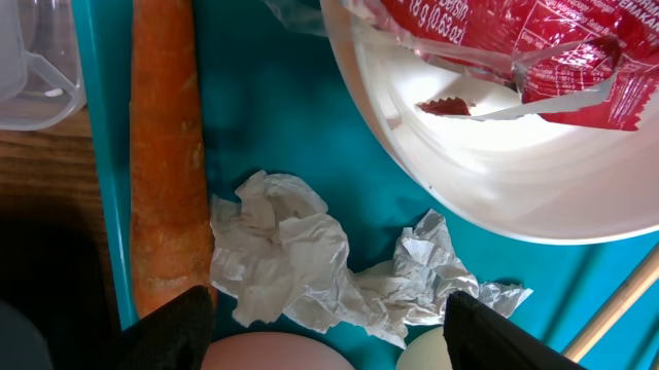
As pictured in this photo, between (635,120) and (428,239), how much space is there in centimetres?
7.4

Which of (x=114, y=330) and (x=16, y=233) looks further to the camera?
(x=114, y=330)

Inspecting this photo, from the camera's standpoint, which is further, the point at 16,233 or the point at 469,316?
the point at 16,233

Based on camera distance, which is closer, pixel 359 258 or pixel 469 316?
pixel 469 316

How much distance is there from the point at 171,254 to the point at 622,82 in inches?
5.74

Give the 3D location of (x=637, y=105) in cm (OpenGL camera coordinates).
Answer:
(9.1, 2.4, -9.8)

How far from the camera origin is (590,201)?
0.319ft

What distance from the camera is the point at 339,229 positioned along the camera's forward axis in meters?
0.13

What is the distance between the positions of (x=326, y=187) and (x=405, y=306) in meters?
0.06

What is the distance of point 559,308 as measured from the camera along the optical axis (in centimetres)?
16.6

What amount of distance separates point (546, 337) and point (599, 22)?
156 millimetres

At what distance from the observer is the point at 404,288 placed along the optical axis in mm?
132

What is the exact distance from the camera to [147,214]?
0.341 ft

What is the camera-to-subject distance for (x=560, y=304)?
0.17m

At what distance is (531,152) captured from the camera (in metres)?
0.12

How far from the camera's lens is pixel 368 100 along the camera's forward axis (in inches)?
2.73

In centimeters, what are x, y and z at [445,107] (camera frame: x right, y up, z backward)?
(3.9, 2.7, -11.4)

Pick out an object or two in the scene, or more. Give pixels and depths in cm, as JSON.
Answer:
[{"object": "red wrapper", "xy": [514, 41], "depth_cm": 8.5}, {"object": "white plate", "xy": [494, 163], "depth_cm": 12.4}, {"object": "orange carrot", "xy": [165, 154], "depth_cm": 9.9}, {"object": "crumpled white napkin", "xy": [309, 268], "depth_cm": 11.9}]
